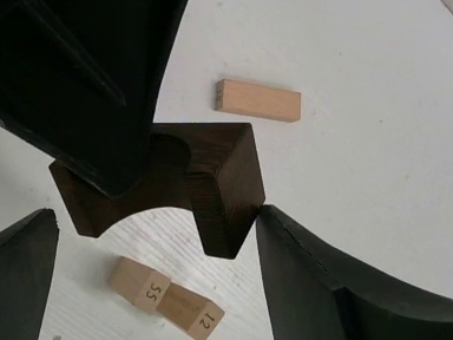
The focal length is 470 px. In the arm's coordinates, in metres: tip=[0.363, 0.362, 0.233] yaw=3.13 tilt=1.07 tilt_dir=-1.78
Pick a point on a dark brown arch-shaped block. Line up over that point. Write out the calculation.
Dark brown arch-shaped block: at (202, 165)
Spot straight below the gripper: (155, 217)
Gap right in the image ~ 0.004 m
Gap up in the image ~ 0.013 m
Image right, in the arm's axes = (cos(yaw), sin(yaw)) = (cos(3.13), sin(3.13)) = (-1.000, 0.012)
Image up, in the arm's axes = (-sin(yaw), cos(yaw)) = (-0.012, -1.000)
Move = gap right * image right + gap up * image up = 0.004 * (-1.000, 0.012) + 0.013 * (-0.012, -1.000) = (-0.004, -0.013) m
Target = tip + move = (0.363, 0.362) + (-0.004, -0.013) = (0.359, 0.349) m
Length of the move = sqrt((-0.004)**2 + (-0.013)**2) = 0.014 m
Lined up before the move (within 0.02 m)? 0.014 < 0.02, so yes
